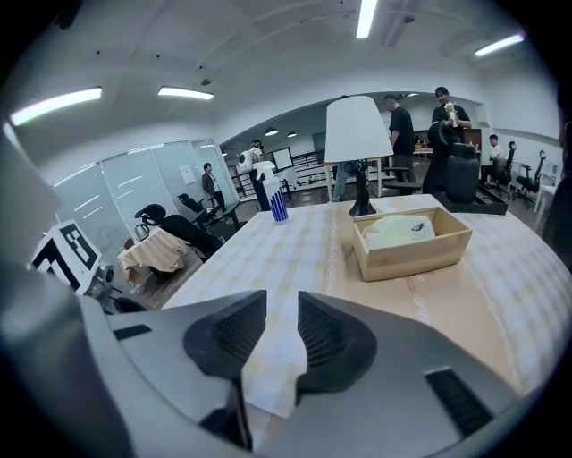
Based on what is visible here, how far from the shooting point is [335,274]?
10.19 inches

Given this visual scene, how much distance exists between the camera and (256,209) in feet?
10.30

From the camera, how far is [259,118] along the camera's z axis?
2.79m

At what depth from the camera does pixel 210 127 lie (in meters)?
3.03

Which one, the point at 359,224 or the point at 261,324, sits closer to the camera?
the point at 261,324

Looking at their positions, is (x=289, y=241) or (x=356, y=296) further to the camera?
(x=289, y=241)

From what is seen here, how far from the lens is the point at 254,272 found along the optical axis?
0.33 m

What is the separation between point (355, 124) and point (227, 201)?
12.971 ft

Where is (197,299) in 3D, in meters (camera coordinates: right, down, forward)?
(-0.222, 0.187, 0.278)

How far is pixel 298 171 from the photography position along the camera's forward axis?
3.06 meters

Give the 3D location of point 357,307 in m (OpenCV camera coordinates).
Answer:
(0.047, 0.053, 0.072)

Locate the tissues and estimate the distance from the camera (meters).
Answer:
(399, 232), 0.222 meters

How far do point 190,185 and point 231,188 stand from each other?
1297 millimetres

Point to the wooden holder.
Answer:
(411, 258)

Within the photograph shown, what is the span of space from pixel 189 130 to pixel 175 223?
3292 millimetres

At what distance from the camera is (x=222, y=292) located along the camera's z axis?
0.29 m

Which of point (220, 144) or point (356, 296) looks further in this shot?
point (220, 144)

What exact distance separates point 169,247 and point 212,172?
2.57 meters

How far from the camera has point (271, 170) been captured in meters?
0.47
